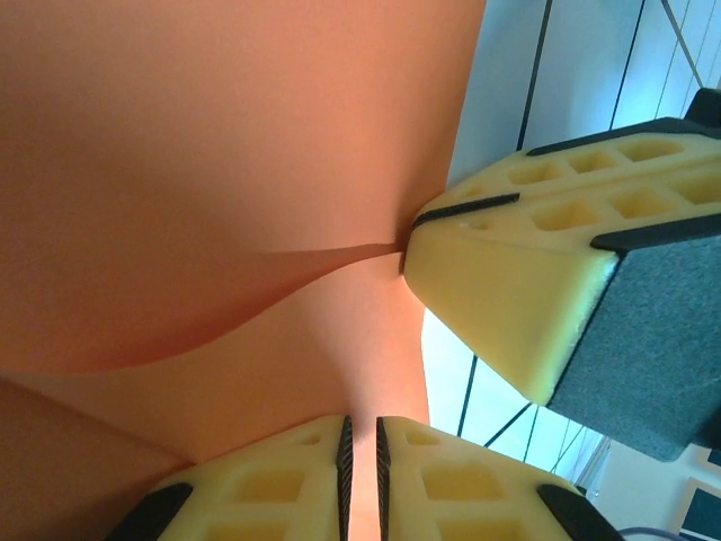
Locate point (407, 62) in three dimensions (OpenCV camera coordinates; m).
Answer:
(0.009, -0.040, 0.085)

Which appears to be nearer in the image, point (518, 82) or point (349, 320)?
point (349, 320)

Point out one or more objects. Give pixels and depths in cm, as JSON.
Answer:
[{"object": "paper", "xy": [224, 169], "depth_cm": 6.2}]

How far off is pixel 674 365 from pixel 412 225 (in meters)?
0.055

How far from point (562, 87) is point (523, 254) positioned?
0.327ft

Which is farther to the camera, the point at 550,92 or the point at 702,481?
the point at 702,481

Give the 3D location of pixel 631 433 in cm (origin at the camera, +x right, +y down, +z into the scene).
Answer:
(5.3, 3.1, 8.6)

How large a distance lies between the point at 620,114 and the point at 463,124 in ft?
0.487

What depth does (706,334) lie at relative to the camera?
0.073m

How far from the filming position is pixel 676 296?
69 mm

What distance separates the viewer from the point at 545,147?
0.112m

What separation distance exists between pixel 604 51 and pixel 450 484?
172mm

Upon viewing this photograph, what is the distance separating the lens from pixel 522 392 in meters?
0.085

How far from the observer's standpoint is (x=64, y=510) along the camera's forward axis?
0.058 meters

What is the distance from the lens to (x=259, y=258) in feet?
0.232

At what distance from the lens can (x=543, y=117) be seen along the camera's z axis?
14.1 centimetres

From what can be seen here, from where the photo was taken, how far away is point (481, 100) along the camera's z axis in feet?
0.359
